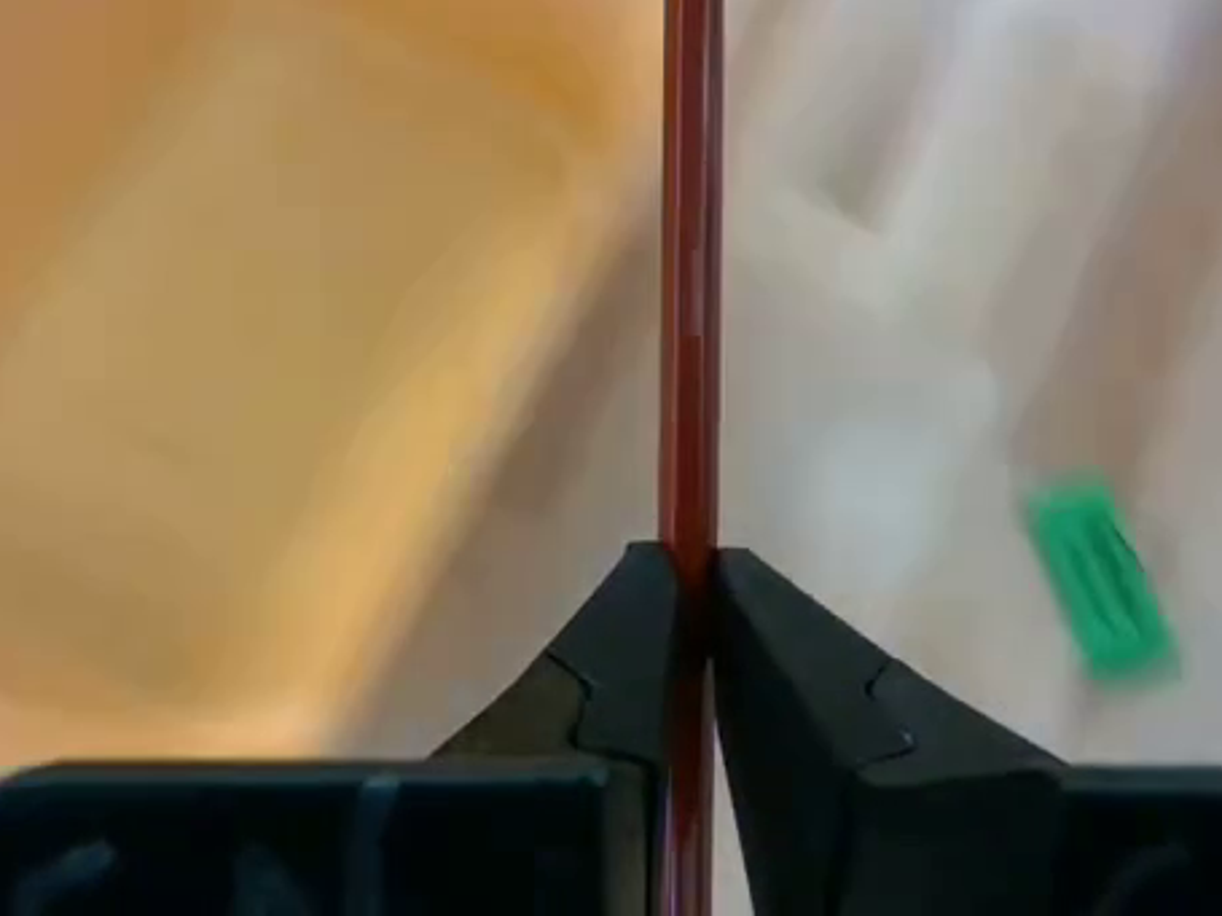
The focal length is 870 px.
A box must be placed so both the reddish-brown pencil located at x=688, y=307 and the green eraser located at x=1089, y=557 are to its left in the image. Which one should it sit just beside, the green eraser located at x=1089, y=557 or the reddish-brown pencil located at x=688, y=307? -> The green eraser
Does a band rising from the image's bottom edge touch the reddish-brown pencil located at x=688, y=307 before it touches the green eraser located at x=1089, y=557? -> No
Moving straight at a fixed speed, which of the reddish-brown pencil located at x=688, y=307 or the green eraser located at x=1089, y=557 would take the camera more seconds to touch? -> The green eraser
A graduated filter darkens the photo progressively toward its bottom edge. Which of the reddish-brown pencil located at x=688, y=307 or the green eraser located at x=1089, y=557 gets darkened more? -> The green eraser
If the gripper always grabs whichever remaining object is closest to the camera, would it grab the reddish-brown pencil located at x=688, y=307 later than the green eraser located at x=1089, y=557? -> No
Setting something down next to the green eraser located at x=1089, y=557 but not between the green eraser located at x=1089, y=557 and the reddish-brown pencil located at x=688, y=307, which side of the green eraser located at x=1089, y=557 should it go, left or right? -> Right
